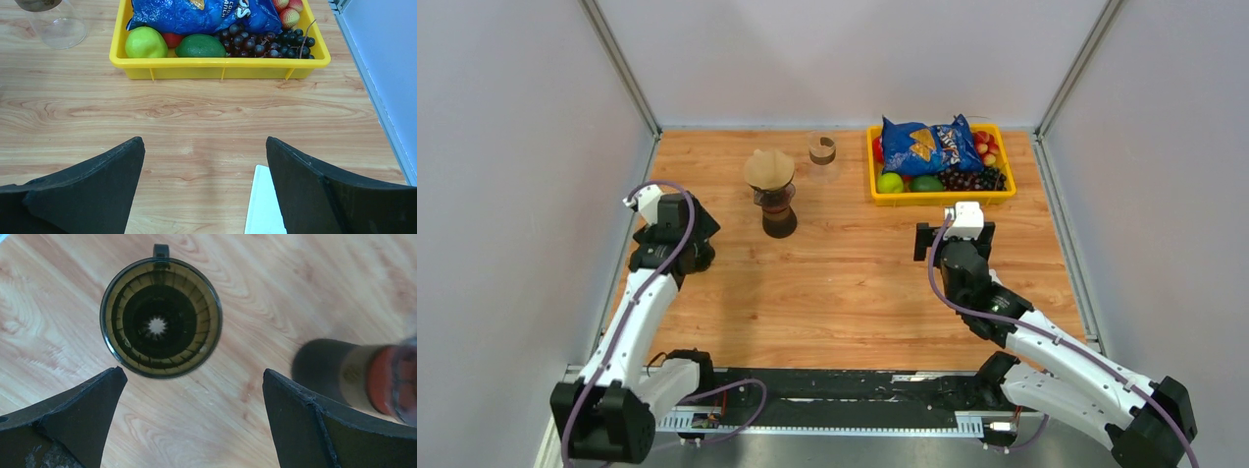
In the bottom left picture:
Along the gripper's axis, how far is the carafe at (372, 380) ahead of the jaws? -> Approximately 3.7 centimetres.
Determine the axial distance between the fingertips and the amber ribbed dripper at (161, 324). -> 12.4 centimetres from the fingertips.
Which direction and how far sideways to align the fingertips with the amber ribbed dripper at (161, 324)? -> I'd say 3.6 centimetres to the left.
Check: the carafe at (372, 380) lies to the left of the end effector? Return a boolean. -> False
